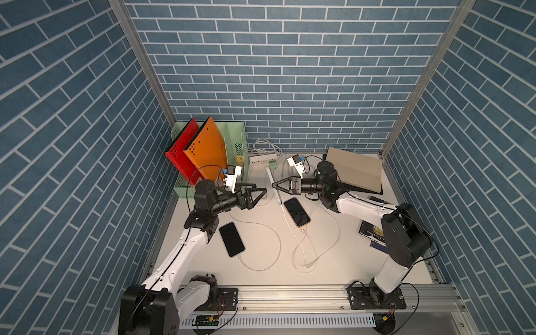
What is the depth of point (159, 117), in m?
0.987
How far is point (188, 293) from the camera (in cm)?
55.4
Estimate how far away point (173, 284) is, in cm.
43.3
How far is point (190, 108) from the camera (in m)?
1.039
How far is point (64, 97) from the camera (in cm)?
54.0
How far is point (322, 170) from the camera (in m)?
0.681
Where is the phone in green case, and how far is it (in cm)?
(232, 241), 87.1 cm
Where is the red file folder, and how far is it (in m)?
(176, 154), 0.843 m
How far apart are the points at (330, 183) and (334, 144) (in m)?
0.587
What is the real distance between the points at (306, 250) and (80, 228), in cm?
75.9
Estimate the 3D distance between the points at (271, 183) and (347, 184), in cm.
53.2
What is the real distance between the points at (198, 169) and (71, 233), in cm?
43.3
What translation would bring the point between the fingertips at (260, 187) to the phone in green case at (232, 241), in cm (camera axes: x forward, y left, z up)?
13.4, 13.3, -23.7
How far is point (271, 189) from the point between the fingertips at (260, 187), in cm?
3.9
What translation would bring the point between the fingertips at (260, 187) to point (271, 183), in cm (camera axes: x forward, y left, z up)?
-0.1, -3.7, 1.6
